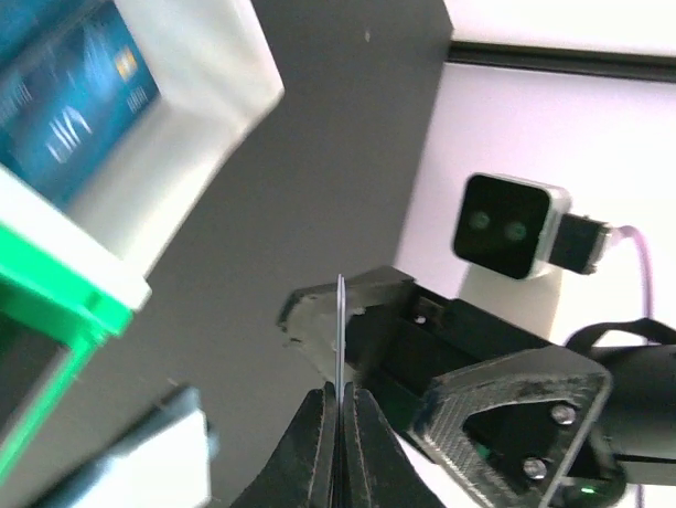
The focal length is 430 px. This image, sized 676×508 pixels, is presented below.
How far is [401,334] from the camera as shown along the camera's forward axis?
0.205 metres

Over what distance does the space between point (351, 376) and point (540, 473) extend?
83 mm

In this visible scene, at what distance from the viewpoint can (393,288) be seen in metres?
0.192

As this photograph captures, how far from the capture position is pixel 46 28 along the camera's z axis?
160mm

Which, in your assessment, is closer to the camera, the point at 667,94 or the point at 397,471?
the point at 397,471

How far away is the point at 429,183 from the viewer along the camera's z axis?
78.8cm

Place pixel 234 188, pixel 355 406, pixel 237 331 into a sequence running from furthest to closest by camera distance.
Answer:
pixel 237 331
pixel 234 188
pixel 355 406

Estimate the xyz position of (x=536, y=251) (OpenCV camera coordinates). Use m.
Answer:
(0.082, -0.001, 0.179)

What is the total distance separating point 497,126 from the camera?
74.5cm

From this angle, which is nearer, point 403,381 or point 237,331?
point 403,381

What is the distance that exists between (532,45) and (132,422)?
0.772m

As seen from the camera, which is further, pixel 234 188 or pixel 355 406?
pixel 234 188

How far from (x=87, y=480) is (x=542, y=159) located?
73.5 centimetres

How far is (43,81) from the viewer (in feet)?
0.538

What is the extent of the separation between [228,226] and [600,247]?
235 millimetres

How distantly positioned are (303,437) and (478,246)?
0.149 m

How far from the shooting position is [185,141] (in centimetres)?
22.0

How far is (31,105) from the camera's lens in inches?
6.41

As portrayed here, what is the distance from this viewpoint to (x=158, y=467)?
0.290 metres

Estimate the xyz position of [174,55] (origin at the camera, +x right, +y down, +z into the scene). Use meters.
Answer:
(-0.077, -0.093, 0.203)

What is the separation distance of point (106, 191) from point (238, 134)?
0.072 meters

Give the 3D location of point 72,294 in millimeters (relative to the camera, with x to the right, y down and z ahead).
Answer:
(-82, 12, 132)

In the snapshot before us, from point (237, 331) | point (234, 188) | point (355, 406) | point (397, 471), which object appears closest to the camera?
point (397, 471)
